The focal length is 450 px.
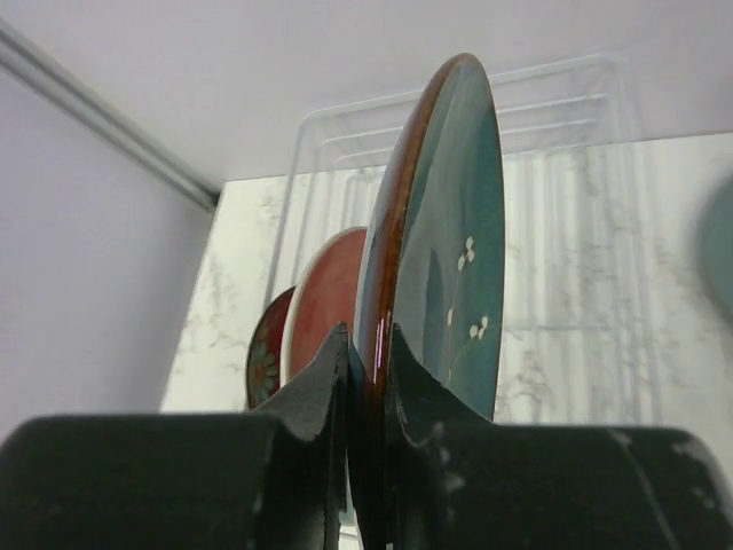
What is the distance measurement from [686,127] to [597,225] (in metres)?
0.124

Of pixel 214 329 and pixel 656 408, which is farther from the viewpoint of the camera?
pixel 214 329

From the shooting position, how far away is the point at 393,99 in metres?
0.442

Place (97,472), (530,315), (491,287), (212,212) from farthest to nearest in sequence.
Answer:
(212,212) → (530,315) → (491,287) → (97,472)

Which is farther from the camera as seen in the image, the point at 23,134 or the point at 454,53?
the point at 23,134

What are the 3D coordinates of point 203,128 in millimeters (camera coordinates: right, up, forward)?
(-205, 178, 539)

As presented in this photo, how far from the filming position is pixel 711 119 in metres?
0.411

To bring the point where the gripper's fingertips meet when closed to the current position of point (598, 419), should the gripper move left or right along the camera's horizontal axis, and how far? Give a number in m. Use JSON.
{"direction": "right", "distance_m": 0.019}

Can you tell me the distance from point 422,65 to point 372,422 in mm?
397

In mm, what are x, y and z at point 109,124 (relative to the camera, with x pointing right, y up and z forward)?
(-313, 180, 527)

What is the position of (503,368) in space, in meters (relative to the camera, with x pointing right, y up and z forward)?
(0.122, -0.086, 0.421)

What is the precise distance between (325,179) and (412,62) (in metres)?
0.221

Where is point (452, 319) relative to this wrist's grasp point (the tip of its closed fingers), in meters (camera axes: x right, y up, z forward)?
(0.041, -0.002, 0.070)

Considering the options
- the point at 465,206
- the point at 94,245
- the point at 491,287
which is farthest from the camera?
the point at 94,245

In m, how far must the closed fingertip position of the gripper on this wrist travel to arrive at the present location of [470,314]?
0.107

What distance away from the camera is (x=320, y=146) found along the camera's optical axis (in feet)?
1.760

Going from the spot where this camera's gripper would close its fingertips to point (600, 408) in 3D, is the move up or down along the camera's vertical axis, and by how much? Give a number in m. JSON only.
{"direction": "down", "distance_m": 0.094}

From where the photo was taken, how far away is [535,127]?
44.9 centimetres

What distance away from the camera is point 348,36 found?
1.251ft

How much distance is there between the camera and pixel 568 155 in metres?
0.472

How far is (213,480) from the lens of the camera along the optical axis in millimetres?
31

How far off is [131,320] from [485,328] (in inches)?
19.55

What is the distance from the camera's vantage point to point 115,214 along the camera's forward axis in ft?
1.830

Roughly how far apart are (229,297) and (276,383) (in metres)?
0.243

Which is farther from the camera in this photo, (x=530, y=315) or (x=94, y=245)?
(x=94, y=245)

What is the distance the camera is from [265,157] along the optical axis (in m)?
0.582

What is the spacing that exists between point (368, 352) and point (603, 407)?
1.166 feet
